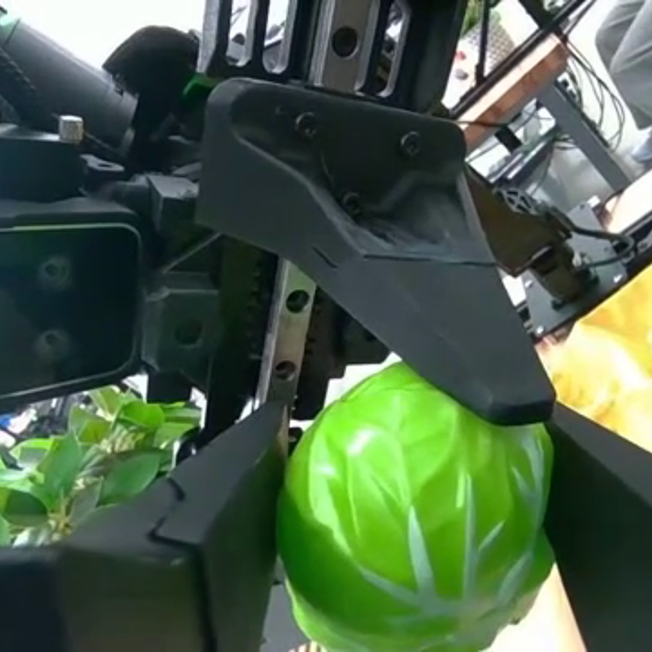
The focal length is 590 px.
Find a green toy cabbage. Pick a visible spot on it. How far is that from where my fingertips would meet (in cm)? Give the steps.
Where the fingertips would meet: pixel (420, 434), depth ~ 11.0 cm
Green toy cabbage: pixel (412, 542), depth ~ 7.9 cm
Ahead = object depth - fingertip depth = 7.9 - 11.0 = -3.1 cm
Right of the fingertips ~ -0.4 cm
Down from the fingertips ~ 0.9 cm
Distance = sqrt(ahead**2 + right**2 + down**2) = sqrt((-3.1)**2 + (-0.4)**2 + 0.9**2) = 3.3 cm
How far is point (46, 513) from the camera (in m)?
0.279
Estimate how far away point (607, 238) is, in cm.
69.5
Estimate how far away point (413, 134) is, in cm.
12.5
